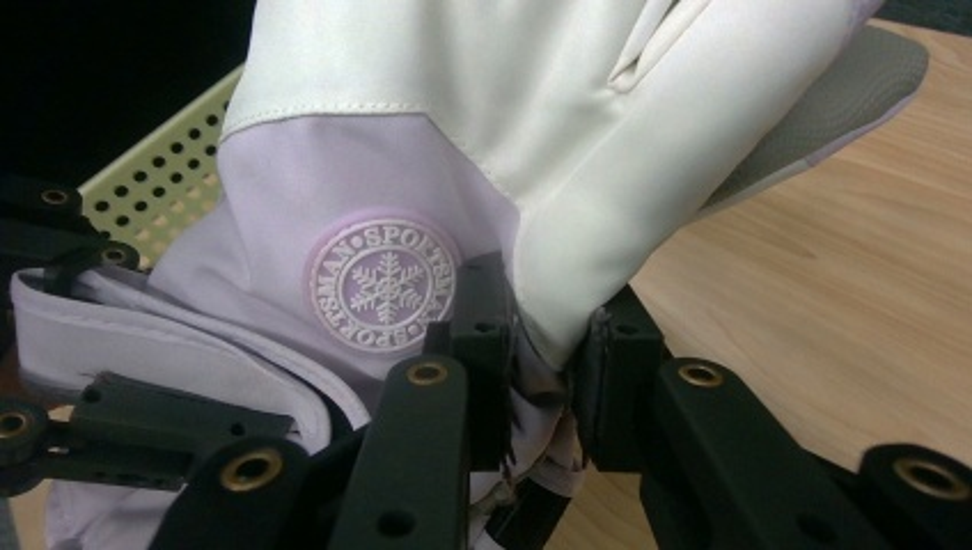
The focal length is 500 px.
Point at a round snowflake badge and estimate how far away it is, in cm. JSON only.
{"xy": [383, 266], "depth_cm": 8.6}
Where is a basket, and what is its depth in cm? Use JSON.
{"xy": [152, 191], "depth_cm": 34.1}
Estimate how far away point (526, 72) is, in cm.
7.9
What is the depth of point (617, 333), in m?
0.077
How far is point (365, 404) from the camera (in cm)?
9.3
